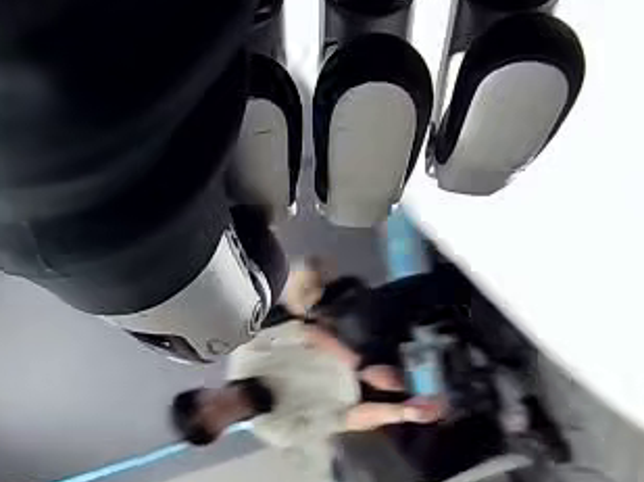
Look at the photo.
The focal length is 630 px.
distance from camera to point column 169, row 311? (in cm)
10 centimetres
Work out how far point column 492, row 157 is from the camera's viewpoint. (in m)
0.13 metres
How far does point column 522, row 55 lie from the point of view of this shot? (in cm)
11 centimetres
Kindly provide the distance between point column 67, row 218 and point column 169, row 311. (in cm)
3 centimetres
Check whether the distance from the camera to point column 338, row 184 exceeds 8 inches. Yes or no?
no
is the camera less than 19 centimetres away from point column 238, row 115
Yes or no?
yes
